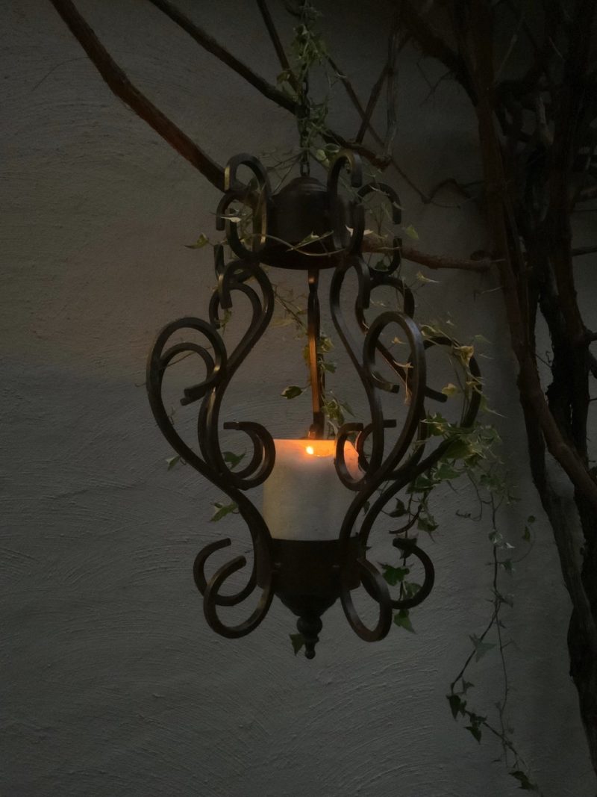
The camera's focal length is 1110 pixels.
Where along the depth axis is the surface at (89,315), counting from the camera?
149.7 centimeters
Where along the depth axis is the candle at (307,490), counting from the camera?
106.0 centimeters
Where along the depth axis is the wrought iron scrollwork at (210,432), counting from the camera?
102.4 centimeters
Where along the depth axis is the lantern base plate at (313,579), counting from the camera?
105.2 centimeters
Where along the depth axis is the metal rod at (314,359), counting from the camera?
114.7 centimeters
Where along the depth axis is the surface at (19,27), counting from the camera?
151.9 centimeters
